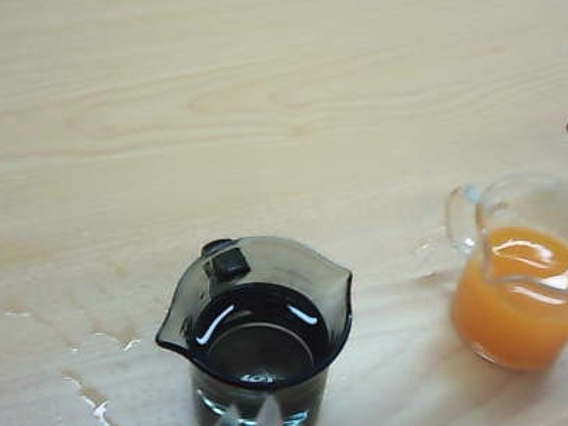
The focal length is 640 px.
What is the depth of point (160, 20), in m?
0.433
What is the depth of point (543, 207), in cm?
27.4
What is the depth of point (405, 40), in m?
0.440
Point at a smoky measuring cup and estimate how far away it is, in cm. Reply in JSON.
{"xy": [255, 336], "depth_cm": 23.7}
